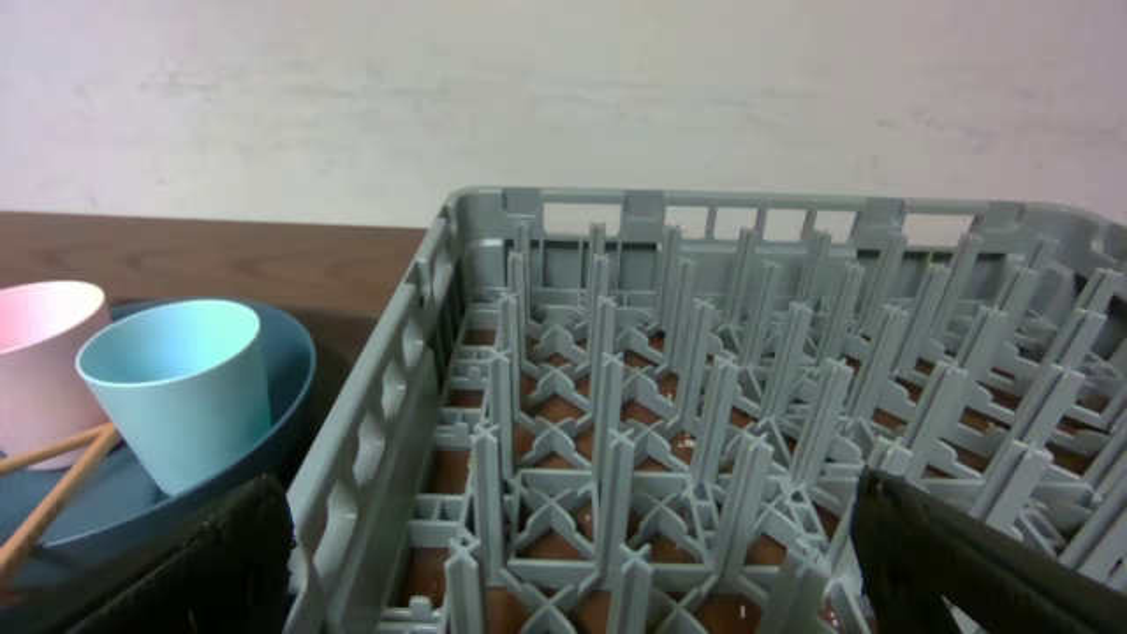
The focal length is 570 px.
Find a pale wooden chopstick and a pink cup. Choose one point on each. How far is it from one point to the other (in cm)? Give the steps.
Pale wooden chopstick: at (80, 474), depth ≈ 24.9 cm
Pink cup: at (53, 310), depth ≈ 31.2 cm
Offset in the image plane ≈ 9.9 cm
Depth offset = 31.2 − 24.9 = 6.3 cm
Total distance = √(offset in the image plane² + depth offset²) = √(9.9² + 6.3²) = 11.7 cm
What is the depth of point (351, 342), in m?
0.43
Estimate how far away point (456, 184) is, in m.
0.59
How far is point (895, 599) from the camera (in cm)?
7.8
